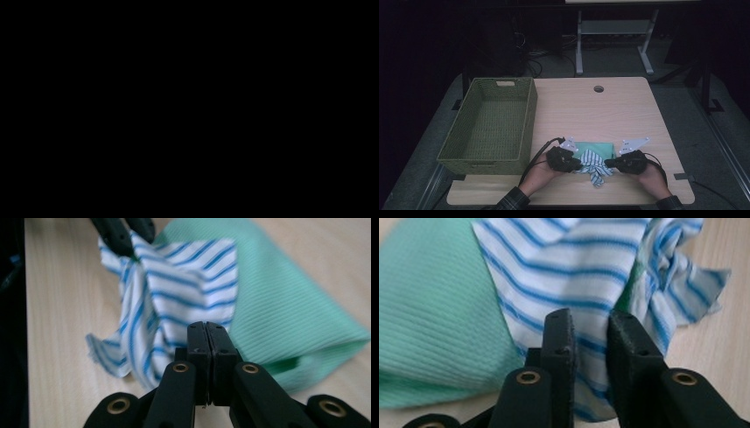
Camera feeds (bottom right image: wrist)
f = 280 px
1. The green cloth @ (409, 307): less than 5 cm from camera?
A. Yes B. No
B. No
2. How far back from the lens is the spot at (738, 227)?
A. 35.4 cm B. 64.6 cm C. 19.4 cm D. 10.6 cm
C. 19.4 cm
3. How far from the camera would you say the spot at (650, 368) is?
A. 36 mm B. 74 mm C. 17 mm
B. 74 mm
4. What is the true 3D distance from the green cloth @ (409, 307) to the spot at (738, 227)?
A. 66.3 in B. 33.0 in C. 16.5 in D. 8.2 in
D. 8.2 in
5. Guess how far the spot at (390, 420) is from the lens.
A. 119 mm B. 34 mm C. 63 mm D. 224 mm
A. 119 mm
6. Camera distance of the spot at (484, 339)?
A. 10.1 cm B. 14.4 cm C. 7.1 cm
A. 10.1 cm
